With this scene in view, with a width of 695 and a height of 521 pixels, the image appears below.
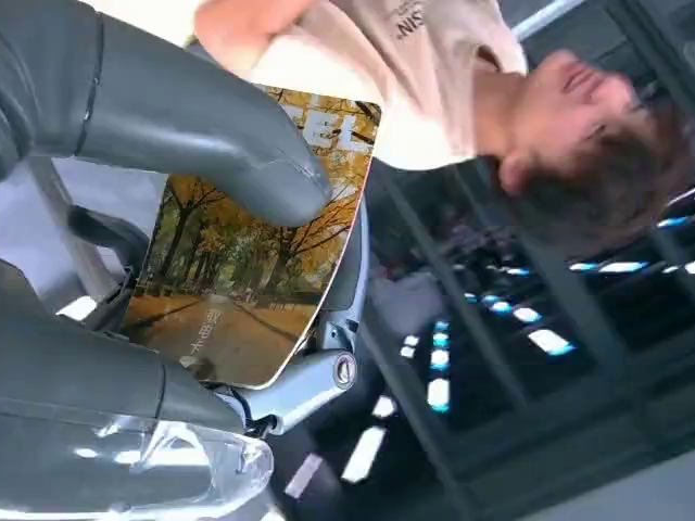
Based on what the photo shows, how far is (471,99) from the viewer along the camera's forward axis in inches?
25.35

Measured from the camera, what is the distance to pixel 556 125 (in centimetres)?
58.0

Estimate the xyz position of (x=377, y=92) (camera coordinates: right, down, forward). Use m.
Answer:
(0.036, -0.208, 0.587)

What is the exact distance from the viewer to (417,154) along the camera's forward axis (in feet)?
2.143

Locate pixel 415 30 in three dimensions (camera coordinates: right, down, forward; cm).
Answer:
(8.9, -30.5, 63.2)

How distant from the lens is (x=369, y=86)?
0.581 m

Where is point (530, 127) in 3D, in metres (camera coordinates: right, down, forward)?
(0.223, -0.164, 0.595)

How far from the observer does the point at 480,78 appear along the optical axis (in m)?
0.651

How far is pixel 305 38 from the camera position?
542 mm

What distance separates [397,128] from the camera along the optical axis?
2.039 feet

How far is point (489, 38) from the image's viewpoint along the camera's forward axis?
0.689 metres

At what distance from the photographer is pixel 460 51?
2.134ft

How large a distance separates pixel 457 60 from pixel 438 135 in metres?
0.107
